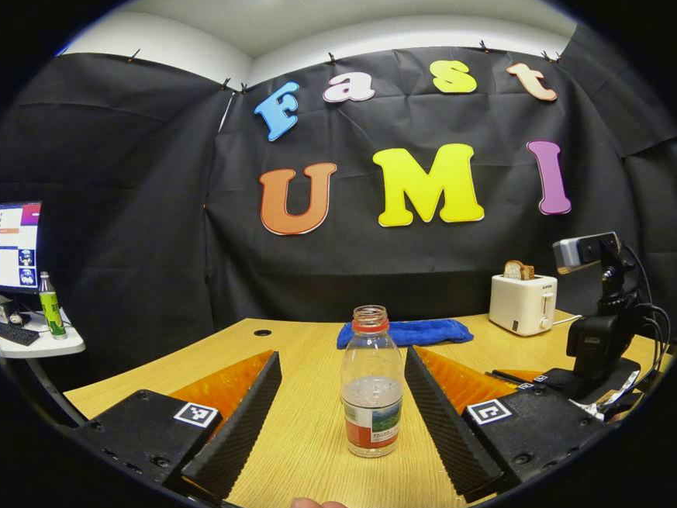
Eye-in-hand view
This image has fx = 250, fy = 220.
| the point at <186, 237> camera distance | 80 cm. |
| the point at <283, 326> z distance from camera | 72 cm. |
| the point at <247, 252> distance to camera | 85 cm. |
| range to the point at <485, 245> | 66 cm. |
